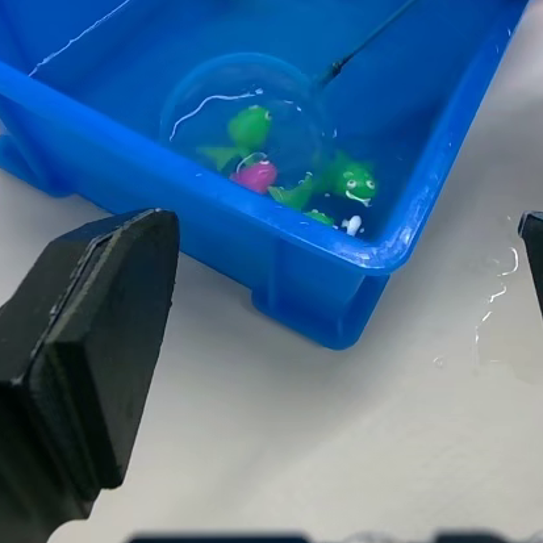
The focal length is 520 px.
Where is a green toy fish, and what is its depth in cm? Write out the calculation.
Position in the image: (250, 126)
Endpoints: (215, 163), (269, 111)
Apparent size = sqrt((269 - 215)^2 + (163 - 111)^2) = 75 px
Physical size: about 3.4 cm
Distance from the camera = focal length * physical size / apparent size = 520 * 3.4 / 75 = 23.6 cm
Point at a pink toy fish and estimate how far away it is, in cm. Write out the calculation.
Position in the image: (259, 176)
Endpoints: (243, 168), (273, 182)
Apparent size = sqrt((273 - 243)^2 + (182 - 168)^2) = 33 px
Physical size: about 1.4 cm
Distance from the camera = focal length * physical size / apparent size = 520 * 1.4 / 33 = 22.1 cm
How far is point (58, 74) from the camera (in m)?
0.24
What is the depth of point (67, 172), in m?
0.21
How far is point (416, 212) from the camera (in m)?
0.16
